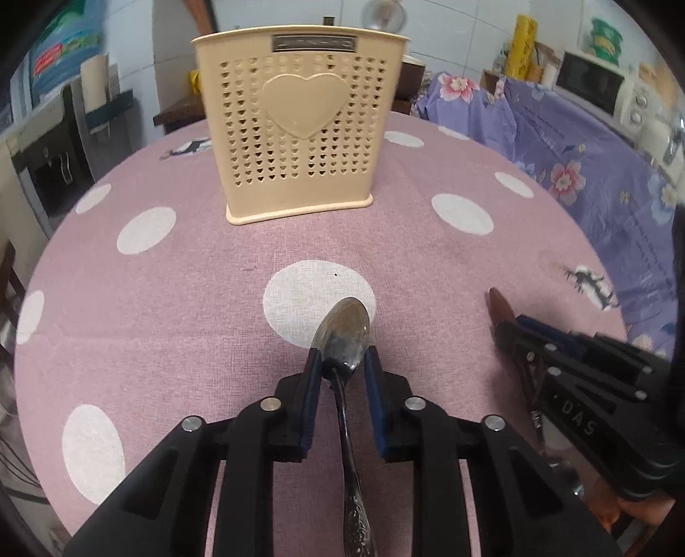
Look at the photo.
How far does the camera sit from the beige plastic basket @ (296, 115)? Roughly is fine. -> about 0.15 m
